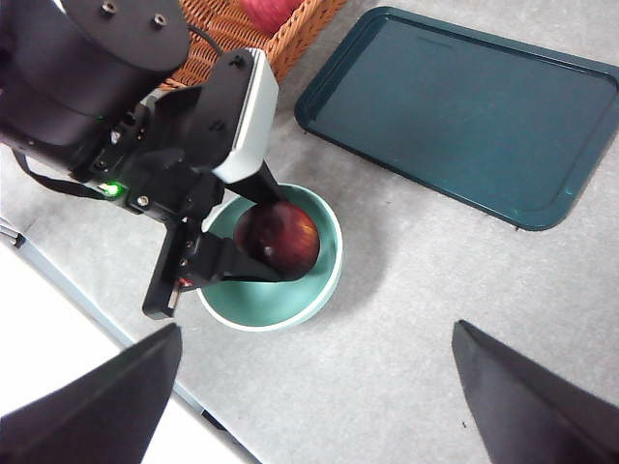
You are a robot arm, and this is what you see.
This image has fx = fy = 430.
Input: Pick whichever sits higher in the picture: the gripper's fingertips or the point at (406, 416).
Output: the gripper's fingertips
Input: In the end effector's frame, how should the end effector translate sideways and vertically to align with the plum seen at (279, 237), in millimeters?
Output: left 26, down 39
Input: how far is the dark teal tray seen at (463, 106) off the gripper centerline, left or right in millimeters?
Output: right 131
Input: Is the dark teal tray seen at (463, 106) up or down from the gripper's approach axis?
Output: up
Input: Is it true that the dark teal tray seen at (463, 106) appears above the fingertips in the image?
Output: yes
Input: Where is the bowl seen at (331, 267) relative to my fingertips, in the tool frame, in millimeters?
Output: right 10, down 75, forward 196
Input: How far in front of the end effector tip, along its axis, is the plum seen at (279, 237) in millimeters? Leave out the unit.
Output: 169
